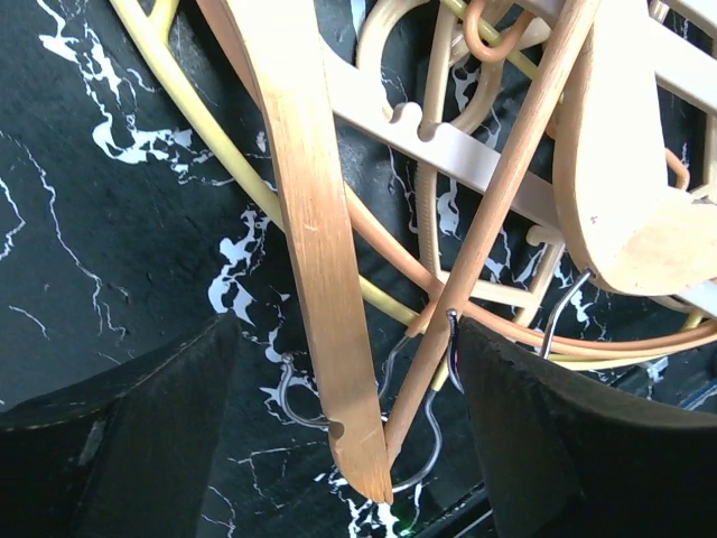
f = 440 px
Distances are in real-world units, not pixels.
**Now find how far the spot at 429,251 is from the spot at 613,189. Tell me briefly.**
Close to 75 millimetres.

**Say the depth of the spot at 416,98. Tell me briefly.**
That's 181 millimetres.

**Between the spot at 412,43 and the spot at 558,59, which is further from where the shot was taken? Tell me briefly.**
The spot at 412,43, I'd say.

